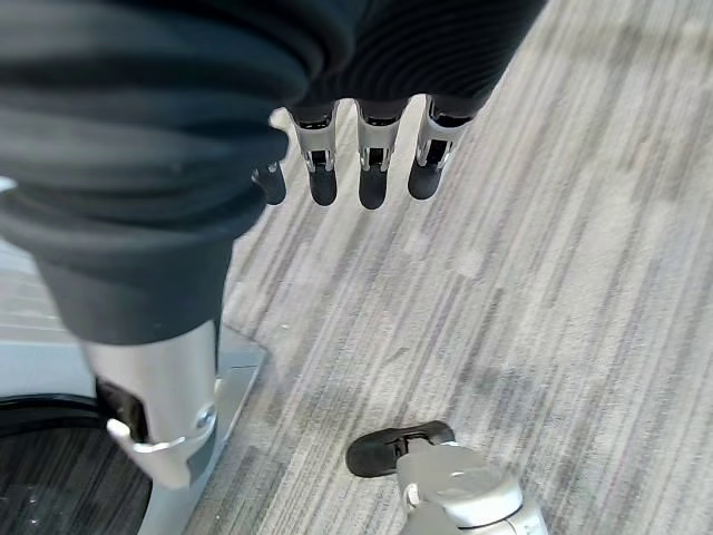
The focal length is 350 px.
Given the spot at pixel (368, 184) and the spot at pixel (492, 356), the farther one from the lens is the spot at pixel (492, 356).
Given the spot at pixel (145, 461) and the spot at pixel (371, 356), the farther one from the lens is the spot at pixel (371, 356).
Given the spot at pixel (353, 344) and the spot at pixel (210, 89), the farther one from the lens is the spot at pixel (353, 344).
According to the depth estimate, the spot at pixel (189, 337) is 0.07 m from the camera.
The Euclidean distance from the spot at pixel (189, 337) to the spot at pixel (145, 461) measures 0.03 m.
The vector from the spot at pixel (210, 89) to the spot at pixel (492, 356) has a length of 0.59 m.
